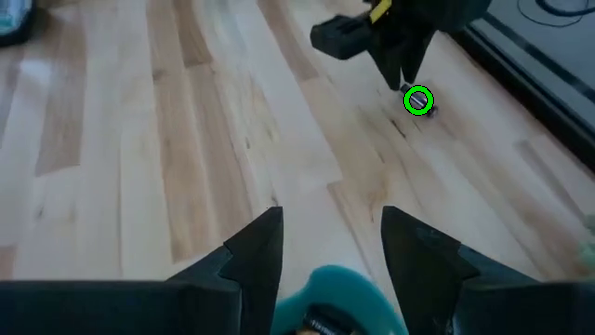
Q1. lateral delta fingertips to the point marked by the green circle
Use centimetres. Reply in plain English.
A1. It comes to 12.1 centimeters to the right.

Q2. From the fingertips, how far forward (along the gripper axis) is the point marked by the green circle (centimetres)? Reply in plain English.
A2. Roughly 24.9 centimeters.

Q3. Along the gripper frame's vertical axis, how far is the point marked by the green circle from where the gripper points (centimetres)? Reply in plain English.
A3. That's 0.9 centimeters up, gripper frame.

